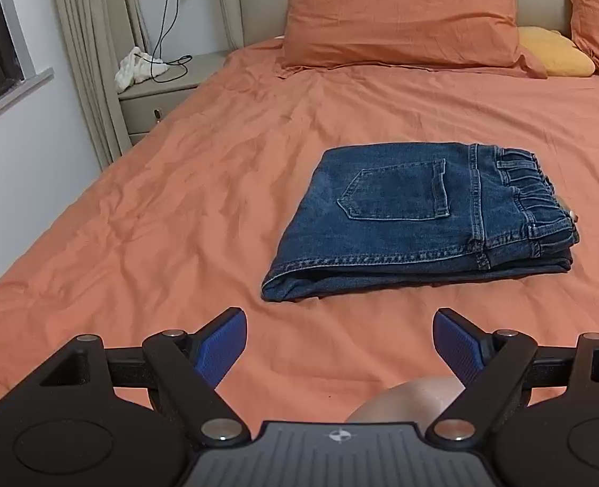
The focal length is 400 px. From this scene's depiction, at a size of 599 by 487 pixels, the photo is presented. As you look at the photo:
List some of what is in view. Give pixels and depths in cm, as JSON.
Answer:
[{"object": "compact folded stack mid-bed", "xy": [422, 219], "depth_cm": 42.0}, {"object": "pillows", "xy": [401, 14], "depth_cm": 86.1}]

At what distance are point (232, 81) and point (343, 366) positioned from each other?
94.8 centimetres

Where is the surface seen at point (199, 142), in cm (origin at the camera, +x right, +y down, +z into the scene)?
(-20.8, -20.2, 76.1)

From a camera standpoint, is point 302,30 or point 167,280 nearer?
point 167,280

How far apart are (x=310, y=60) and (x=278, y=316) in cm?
84.0

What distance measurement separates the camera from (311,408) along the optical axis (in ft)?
1.068

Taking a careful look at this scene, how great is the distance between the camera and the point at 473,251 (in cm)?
38.0

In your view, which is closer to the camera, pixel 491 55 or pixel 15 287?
pixel 15 287

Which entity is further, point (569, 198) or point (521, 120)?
point (521, 120)

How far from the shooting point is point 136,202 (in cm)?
62.0

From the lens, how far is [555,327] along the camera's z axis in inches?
13.29

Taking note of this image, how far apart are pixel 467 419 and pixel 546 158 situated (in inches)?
24.90

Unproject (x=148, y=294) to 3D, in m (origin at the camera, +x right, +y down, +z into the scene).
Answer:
(-0.187, 0.064, 0.453)

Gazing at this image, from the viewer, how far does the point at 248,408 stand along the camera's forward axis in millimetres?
336

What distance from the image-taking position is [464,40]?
0.827 metres

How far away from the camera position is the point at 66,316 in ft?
1.420

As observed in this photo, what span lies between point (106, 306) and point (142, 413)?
0.440 m

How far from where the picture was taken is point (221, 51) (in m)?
1.487
